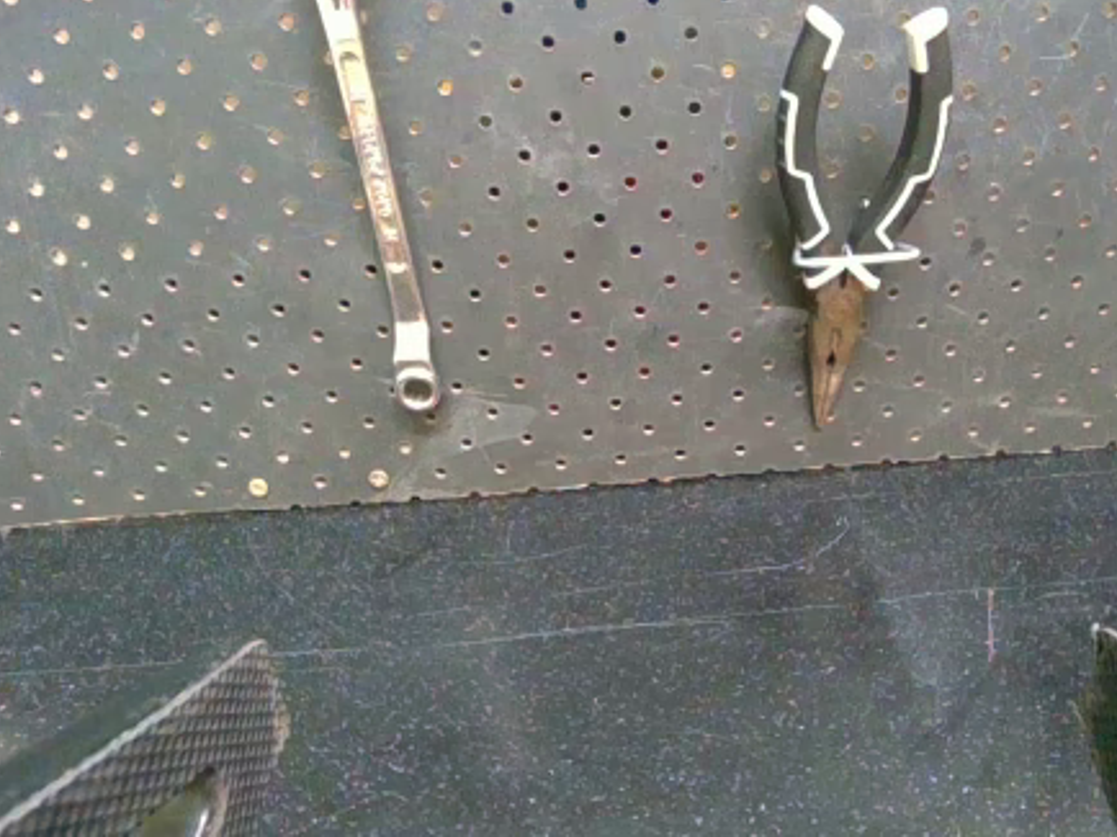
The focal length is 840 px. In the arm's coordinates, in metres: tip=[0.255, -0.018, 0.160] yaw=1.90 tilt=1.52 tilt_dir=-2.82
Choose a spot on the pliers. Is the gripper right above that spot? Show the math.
Pliers: at (842, 256)
Spot straight below the gripper: below the picture
Error right in the picture ~ 0.054 m
Error up in the picture ~ 0.234 m
Picture right, in the arm's axes = (cos(yaw), sin(yaw)) = (cos(1.90), sin(1.90)) = (-0.323, 0.946)
Picture up, in the arm's axes = (-sin(yaw), cos(yaw)) = (-0.946, -0.323)
Move = error right * picture right + error up * picture up = 0.054 * (-0.323, 0.946) + 0.234 * (-0.946, -0.323) = (-0.239, -0.024) m
Target = tip + move = (0.255, -0.018) + (-0.239, -0.024) = (0.016, -0.042) m
Distance to move = sqrt((-0.239)**2 + (-0.024)**2) = 0.240 m
Lined up (within 0.02 m)? 0.240 >= 0.02, so no
